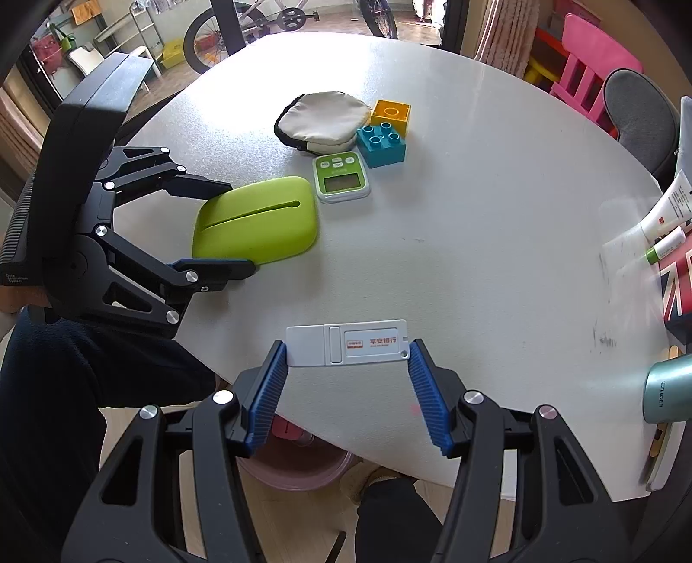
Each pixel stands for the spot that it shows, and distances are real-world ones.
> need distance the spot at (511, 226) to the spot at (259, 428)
Approx. 210 millimetres
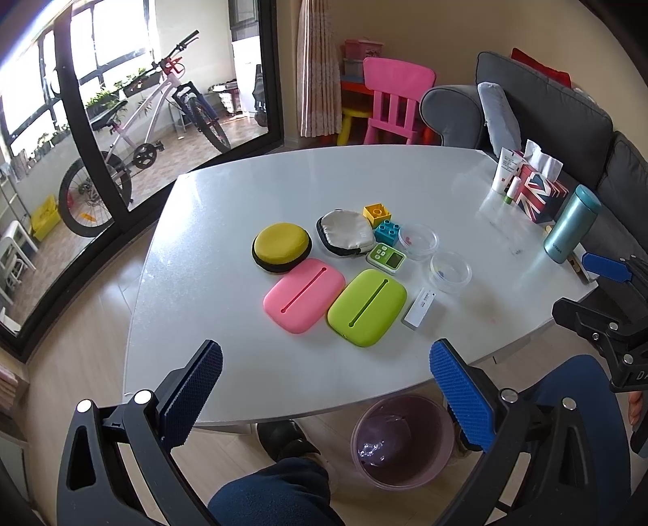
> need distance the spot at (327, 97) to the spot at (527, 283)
Approx. 1357 millimetres
